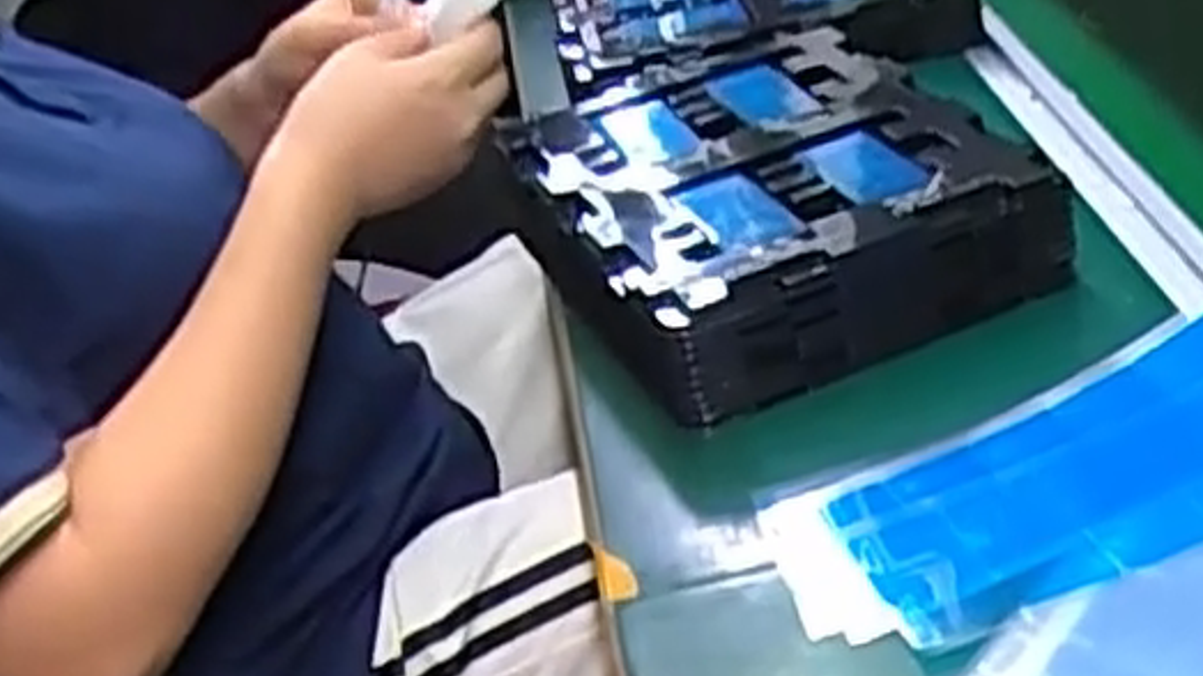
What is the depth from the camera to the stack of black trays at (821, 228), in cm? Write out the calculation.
Edges: (570, 303), (1037, 149)
Physical size across the view ≈ 25.8 cm
Size in the image = √((1037 - 570)² + (303 - 149)²) = 492 px
Focal length ≈ 1590 px
Depth = focal length × physical size / size in the image = 1590 × 25.8 / 492 = 83.4 cm
